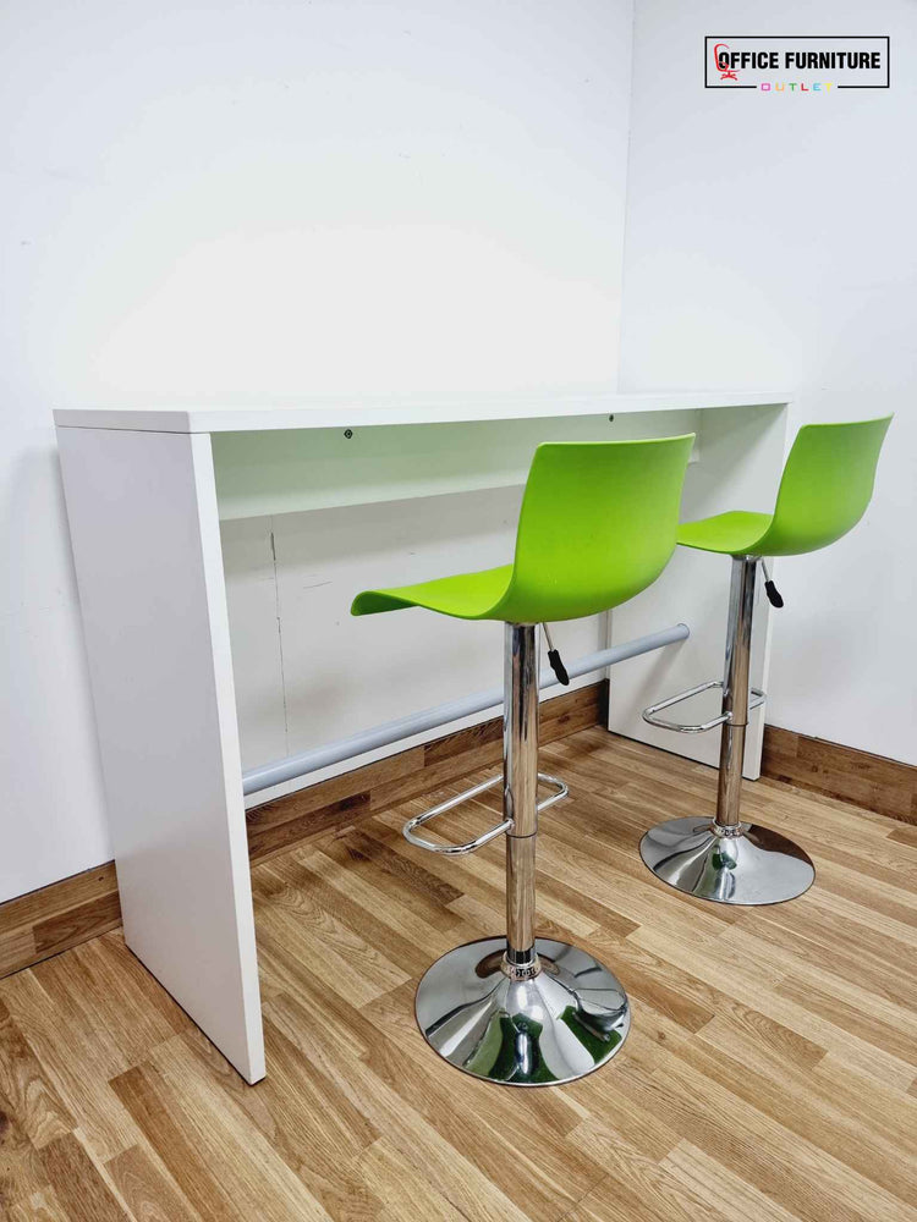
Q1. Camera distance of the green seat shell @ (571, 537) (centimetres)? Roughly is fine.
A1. 193 centimetres.

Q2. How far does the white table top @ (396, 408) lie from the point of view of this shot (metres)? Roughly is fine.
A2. 2.08 metres.

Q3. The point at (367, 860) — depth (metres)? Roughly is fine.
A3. 2.80 metres.

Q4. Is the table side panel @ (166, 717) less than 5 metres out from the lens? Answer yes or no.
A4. Yes.

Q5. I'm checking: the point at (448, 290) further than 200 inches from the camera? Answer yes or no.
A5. No.

